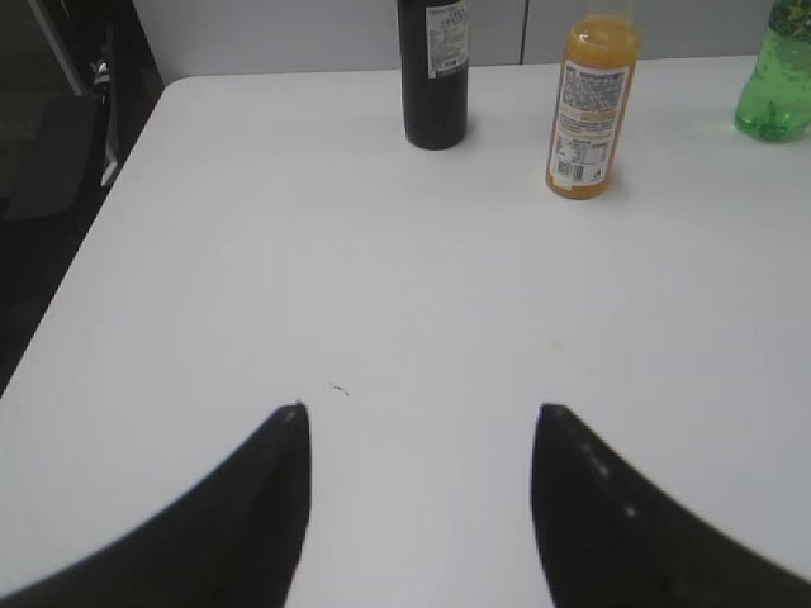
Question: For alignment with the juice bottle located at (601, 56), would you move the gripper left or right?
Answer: Right.

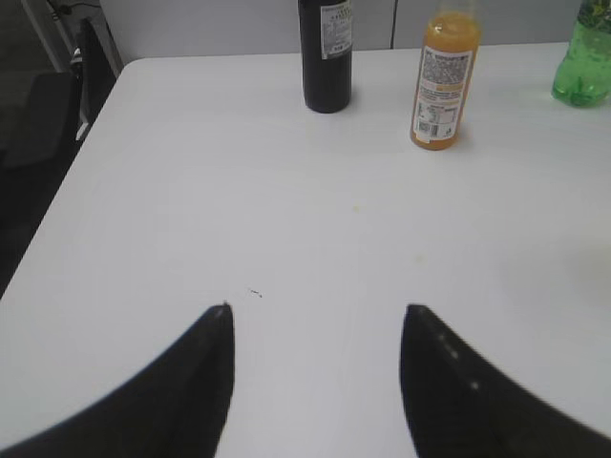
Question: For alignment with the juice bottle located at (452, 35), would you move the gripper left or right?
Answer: Right.

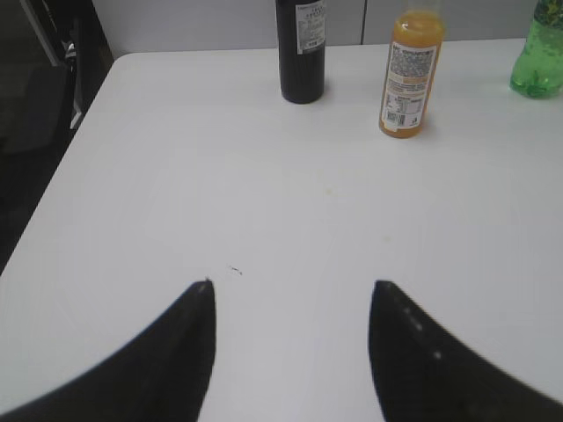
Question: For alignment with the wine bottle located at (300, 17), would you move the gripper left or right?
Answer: Right.

